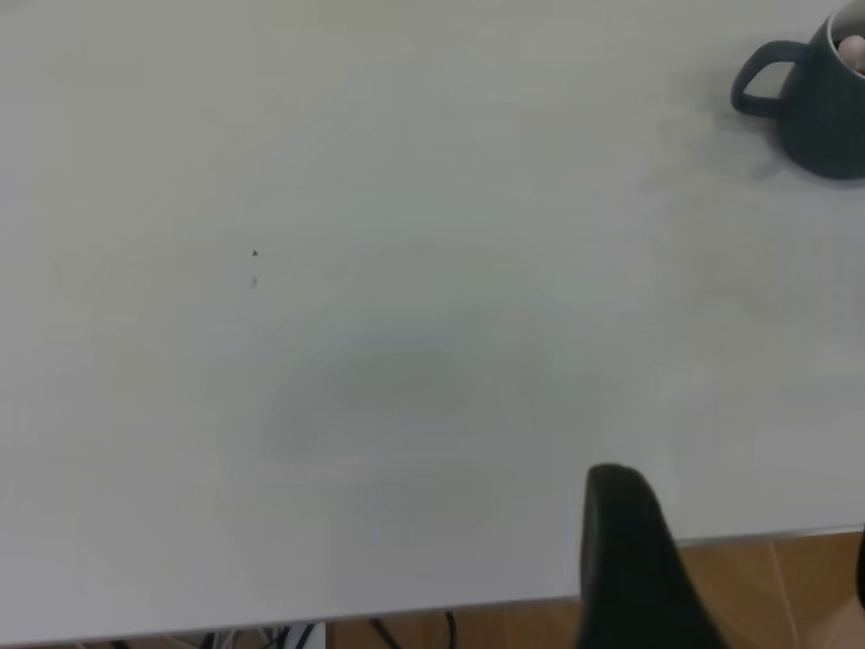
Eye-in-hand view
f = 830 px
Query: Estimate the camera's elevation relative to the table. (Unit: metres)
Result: ~0.467 metres
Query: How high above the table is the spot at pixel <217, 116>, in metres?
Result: ~0.000 metres
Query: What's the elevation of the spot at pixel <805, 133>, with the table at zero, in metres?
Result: ~0.026 metres
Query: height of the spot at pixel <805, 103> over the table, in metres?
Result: ~0.044 metres
